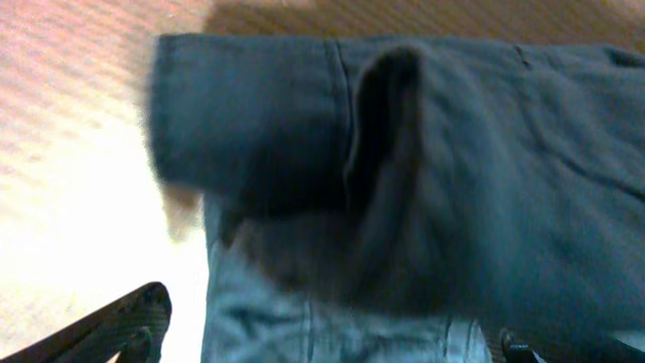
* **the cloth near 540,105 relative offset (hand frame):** right by 8.1 centimeters / up by 4.5 centimeters / forward by 5.0 centimeters
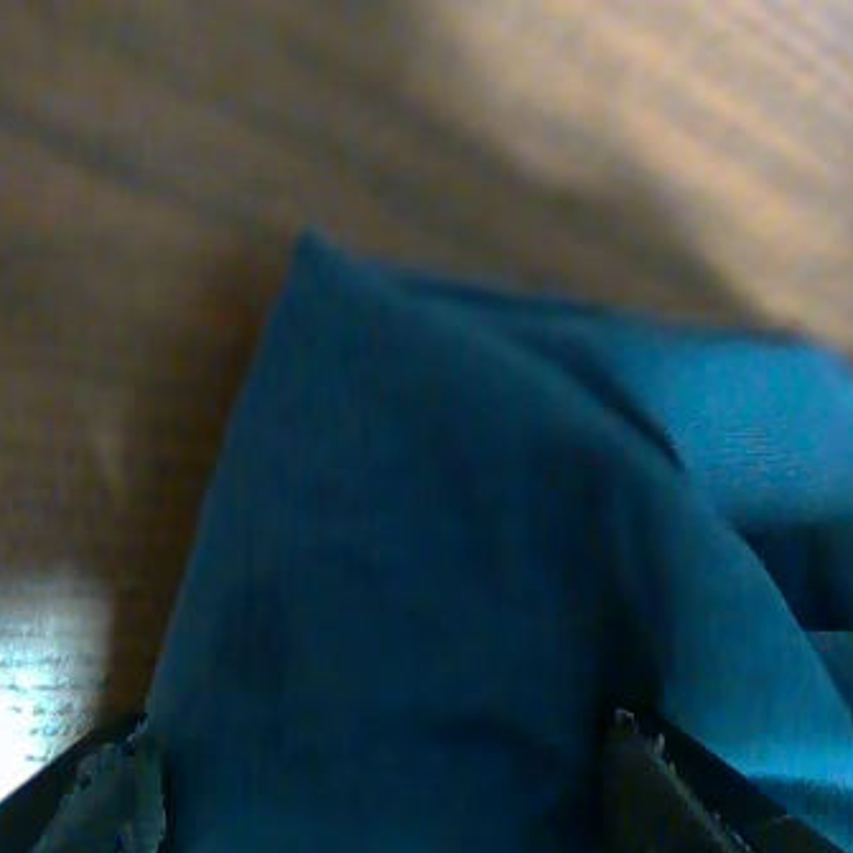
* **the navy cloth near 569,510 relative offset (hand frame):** right by 2.9 centimeters / up by 0.8 centimeters / forward by 4.2 centimeters
